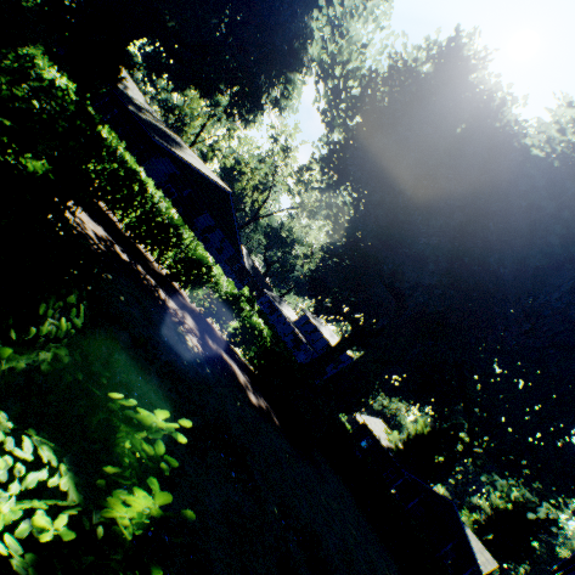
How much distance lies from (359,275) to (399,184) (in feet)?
17.2

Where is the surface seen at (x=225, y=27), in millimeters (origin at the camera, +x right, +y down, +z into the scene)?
(-4958, -20697, 29466)

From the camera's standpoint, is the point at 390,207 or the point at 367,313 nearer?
the point at 390,207

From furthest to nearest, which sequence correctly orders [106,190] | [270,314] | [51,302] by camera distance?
[270,314], [106,190], [51,302]

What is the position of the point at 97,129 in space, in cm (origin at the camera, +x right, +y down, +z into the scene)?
(-683, -569, 1332)

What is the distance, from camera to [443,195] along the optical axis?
19.3 m

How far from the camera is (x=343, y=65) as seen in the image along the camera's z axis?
1796 centimetres

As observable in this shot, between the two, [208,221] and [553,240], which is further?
[208,221]

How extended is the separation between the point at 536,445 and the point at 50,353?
21836 mm

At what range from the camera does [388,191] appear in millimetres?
16572

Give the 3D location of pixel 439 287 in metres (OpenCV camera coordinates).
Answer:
(6.95, -0.05, 18.33)

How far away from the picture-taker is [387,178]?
17.0 m

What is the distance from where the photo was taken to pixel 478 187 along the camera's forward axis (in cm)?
1636

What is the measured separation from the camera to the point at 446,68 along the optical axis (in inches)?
607

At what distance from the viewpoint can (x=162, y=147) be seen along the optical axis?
77.6 ft

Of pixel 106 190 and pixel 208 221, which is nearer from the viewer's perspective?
pixel 106 190

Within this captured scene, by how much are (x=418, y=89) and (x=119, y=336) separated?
716 inches

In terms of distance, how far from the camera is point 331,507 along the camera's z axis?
17965 millimetres

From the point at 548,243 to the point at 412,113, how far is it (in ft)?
26.0

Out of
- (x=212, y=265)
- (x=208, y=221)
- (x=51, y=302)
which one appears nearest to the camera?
(x=51, y=302)

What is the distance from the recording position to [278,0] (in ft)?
90.1

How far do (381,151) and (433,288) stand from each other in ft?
21.9

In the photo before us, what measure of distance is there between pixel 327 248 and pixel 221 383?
52140mm
